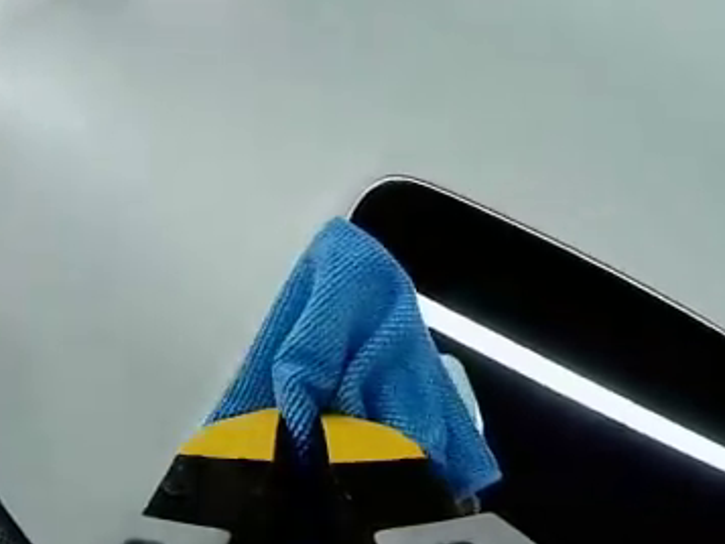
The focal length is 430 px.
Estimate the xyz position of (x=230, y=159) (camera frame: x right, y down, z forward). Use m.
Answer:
(-0.056, -0.048, 0.173)

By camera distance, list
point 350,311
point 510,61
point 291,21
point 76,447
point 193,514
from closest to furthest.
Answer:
point 193,514, point 350,311, point 76,447, point 510,61, point 291,21

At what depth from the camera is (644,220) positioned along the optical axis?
0.14m

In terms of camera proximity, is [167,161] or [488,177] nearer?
[488,177]

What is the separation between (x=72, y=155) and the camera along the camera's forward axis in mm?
188

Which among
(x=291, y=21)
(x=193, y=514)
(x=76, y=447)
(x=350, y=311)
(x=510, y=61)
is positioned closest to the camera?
(x=193, y=514)

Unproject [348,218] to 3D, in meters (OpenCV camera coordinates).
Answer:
(-0.005, -0.019, 0.153)

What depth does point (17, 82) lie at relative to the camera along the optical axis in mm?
222

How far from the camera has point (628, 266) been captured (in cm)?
13.9

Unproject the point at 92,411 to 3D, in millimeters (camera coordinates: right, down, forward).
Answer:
(-111, 64, 149)

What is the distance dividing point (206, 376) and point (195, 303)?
0.03m

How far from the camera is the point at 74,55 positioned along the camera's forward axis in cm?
21.5

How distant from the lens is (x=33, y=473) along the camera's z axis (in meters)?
0.14

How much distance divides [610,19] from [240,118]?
20.3 centimetres

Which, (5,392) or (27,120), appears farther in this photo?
(27,120)

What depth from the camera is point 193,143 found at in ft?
0.58

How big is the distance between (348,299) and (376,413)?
0.108 feet

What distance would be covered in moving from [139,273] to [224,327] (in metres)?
0.05

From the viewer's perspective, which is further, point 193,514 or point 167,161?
point 167,161

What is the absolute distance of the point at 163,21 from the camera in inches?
8.21

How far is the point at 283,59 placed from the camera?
0.18m

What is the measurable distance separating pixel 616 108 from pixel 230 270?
18.1cm

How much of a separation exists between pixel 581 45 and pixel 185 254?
20.9 centimetres
